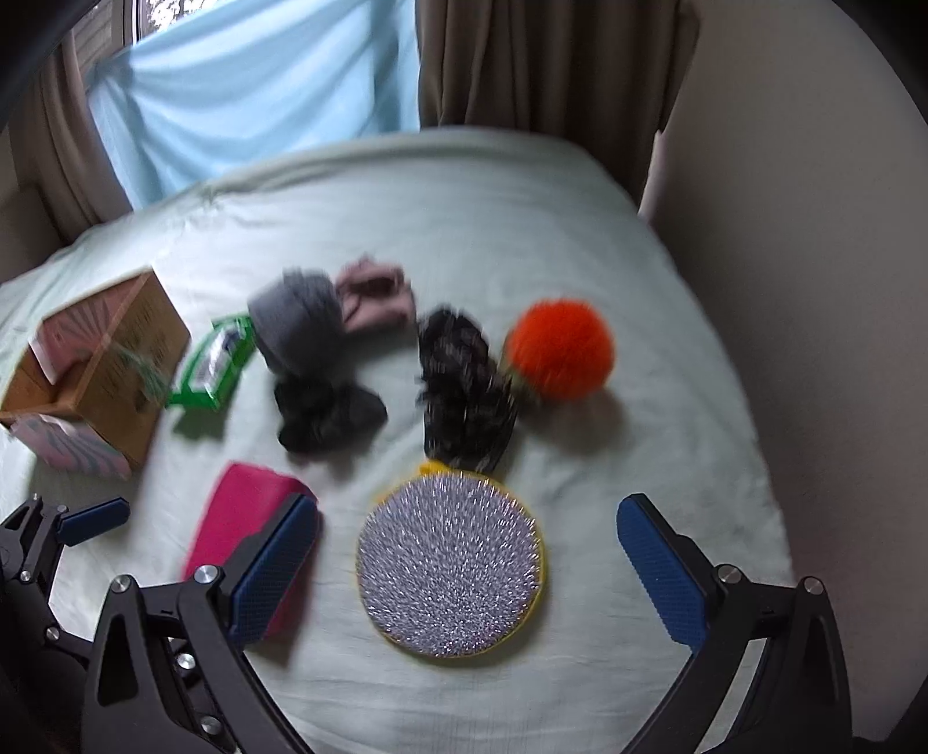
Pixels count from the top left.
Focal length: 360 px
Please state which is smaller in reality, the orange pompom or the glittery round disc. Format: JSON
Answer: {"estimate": "orange pompom"}
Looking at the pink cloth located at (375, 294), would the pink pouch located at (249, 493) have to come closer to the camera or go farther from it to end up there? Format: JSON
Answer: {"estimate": "farther"}
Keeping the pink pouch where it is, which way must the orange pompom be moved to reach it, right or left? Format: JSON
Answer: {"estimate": "left"}
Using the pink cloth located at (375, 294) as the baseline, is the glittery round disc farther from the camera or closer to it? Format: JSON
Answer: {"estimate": "closer"}
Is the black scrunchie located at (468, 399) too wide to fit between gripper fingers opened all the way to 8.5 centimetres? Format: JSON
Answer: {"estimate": false}
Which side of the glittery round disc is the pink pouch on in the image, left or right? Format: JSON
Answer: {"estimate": "left"}
